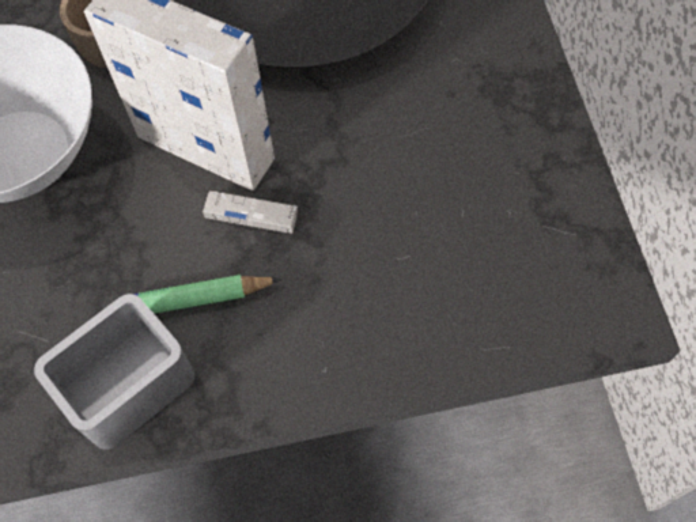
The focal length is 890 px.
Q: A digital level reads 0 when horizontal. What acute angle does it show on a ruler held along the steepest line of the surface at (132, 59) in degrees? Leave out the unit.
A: 90
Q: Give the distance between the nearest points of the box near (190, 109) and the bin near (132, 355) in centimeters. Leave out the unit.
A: 12.3
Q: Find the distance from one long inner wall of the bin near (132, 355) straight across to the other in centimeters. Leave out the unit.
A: 4.8
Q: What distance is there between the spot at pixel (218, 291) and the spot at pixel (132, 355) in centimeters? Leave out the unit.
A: 7.2
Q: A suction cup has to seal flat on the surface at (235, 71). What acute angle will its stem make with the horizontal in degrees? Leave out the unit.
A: 1
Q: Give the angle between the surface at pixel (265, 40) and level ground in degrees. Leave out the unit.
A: 21
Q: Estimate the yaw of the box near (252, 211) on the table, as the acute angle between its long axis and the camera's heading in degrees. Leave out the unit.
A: 75
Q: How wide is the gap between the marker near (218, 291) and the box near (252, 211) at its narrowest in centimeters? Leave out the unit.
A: 3.9
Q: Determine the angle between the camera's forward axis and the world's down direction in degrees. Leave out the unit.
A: 25
